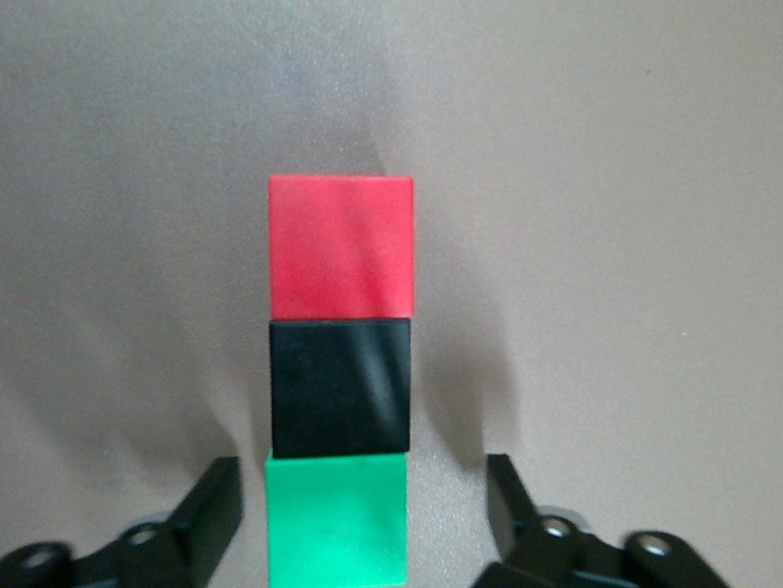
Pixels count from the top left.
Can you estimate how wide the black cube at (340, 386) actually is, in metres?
0.032 m

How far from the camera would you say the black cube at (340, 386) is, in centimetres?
11.1 cm

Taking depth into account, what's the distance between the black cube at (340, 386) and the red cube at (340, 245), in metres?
0.033 m

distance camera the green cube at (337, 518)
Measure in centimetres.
11.3 cm

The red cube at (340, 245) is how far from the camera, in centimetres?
10.8 cm

